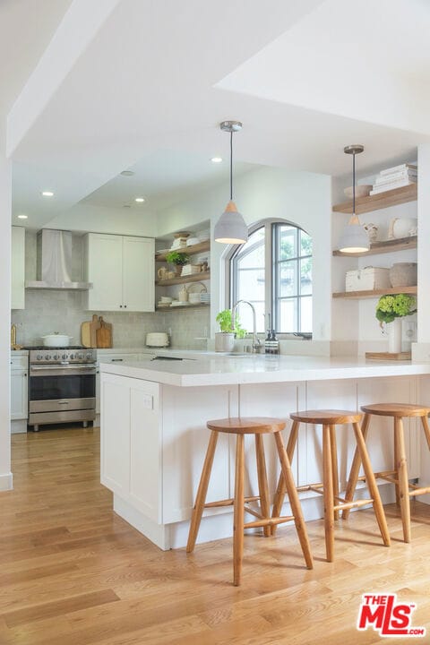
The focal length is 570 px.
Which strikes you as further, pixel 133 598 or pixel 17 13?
pixel 17 13

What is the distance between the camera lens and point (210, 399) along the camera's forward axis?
2.90 m

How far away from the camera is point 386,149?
3.72m

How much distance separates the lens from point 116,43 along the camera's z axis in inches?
93.0

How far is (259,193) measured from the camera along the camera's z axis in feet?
17.6

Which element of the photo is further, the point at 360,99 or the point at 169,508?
the point at 360,99

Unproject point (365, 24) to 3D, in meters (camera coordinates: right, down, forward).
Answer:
(0.80, -1.58, 3.01)

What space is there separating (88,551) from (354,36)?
306cm

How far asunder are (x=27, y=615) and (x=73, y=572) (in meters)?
0.39

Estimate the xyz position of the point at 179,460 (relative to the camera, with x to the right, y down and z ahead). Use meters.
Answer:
(-0.17, 0.68, 2.80)

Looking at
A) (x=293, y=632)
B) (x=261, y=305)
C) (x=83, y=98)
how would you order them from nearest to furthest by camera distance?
1. (x=293, y=632)
2. (x=83, y=98)
3. (x=261, y=305)

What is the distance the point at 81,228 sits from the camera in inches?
273

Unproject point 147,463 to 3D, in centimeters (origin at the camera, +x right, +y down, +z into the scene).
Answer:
(-34, 71, 286)

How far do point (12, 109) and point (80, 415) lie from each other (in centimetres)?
360

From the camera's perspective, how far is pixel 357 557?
2707 mm

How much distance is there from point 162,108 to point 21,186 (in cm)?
219

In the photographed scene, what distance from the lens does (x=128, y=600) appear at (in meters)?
2.27

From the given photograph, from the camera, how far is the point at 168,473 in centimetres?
276

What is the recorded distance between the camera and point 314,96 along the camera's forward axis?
3078 mm

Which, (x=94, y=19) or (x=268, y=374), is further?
(x=268, y=374)

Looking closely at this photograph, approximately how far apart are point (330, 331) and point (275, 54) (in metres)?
2.13

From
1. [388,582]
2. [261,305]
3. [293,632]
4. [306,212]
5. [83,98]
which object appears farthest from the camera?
[261,305]

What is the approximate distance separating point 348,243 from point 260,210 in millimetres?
2003
